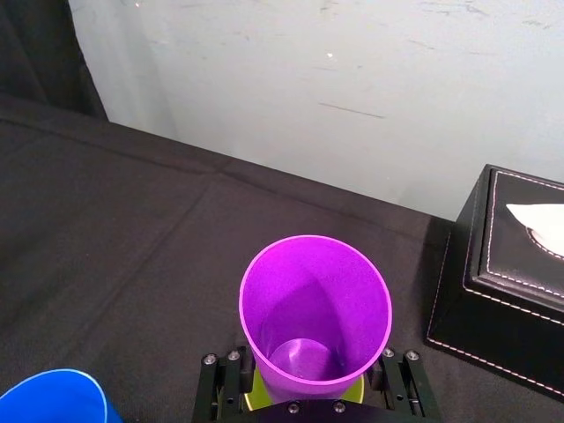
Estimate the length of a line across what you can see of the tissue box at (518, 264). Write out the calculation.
Physical span ≈ 15.3 cm
Endpoints: (494, 371), (538, 178)
Span in pixels = √((538 - 494)² + (371 - 178)²) = 198 px
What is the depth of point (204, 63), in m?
0.69
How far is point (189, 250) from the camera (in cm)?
34.4
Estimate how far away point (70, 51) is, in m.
0.65
